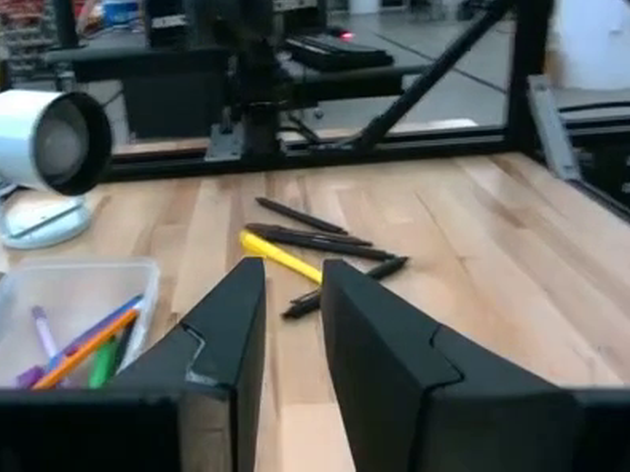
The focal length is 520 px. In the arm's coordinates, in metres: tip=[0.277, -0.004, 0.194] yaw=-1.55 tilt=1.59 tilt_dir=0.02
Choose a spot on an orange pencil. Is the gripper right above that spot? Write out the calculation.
Orange pencil: pixel (115, 327)
Where the gripper would land: below the picture
Gap right in the picture: about -0.122 m
Gap up in the picture: about 0.239 m
Picture right, in the arm's axes = (cos(yaw), sin(yaw)) = (cos(-1.55), sin(-1.55)) = (0.021, -1.000)
Picture up, in the arm's axes = (-sin(yaw), cos(yaw)) = (1.000, 0.021)
Move = gap right * picture right + gap up * picture up = -0.122 * (0.021, -1.000) + 0.239 * (1.000, 0.021) = (0.236, 0.127) m
Target = tip + move = (0.277, -0.004) + (0.236, 0.127) = (0.513, 0.123) m
Distance to move = sqrt(0.236^2 + 0.127^2) = 0.268 m
Lined up (within 0.02 m)? 0.268 >= 0.02, so no
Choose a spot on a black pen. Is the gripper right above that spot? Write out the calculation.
Black pen: pixel (307, 303)
Where the gripper would land: below the picture
Gap right in the picture: about 0.026 m
Gap up in the picture: about 0.277 m
Picture right, in the arm's axes = (cos(yaw), sin(yaw)) = (cos(-1.55), sin(-1.55)) = (0.021, -1.000)
Picture up, in the arm's axes = (-sin(yaw), cos(yaw)) = (1.000, 0.021)
Move = gap right * picture right + gap up * picture up = 0.026 * (0.021, -1.000) + 0.277 * (1.000, 0.021) = (0.278, -0.020) m
Target = tip + move = (0.277, -0.004) + (0.278, -0.020) = (0.555, -0.024) m
Distance to move = sqrt(0.278^2 + (-0.020)^2) = 0.279 m
Lined up (within 0.02 m)? 0.279 >= 0.02, so no
